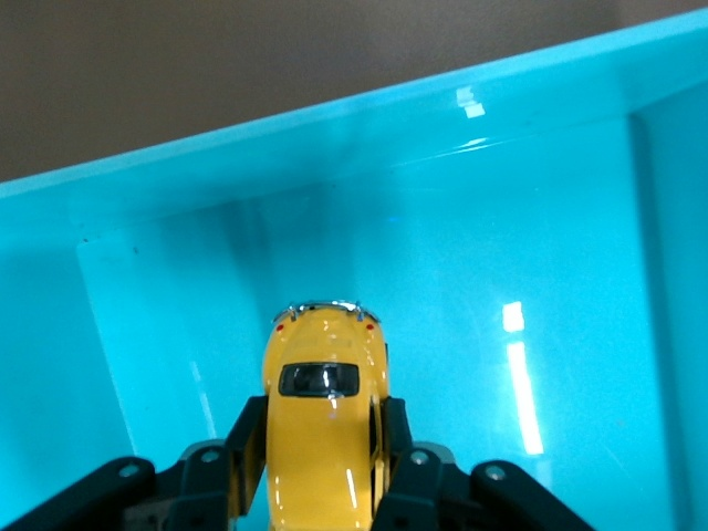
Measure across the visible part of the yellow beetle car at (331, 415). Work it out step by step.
Real size ≈ 3.8 cm
Endpoints: (268, 415), (381, 415)
Size in the image = 381 − 268 = 113 px
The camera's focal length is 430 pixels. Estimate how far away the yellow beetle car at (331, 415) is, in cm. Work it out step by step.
Distance from the camera = focal length × real size ÷ size in the image = 430 × 3.8 ÷ 113 = 14.5 cm
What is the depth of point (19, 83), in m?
0.223
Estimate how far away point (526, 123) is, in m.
0.186
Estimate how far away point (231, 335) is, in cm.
23.5
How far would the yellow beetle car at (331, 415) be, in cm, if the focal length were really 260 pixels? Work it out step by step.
Distance from the camera = focal length × real size ÷ size in the image = 260 × 3.8 ÷ 113 = 8.7 cm
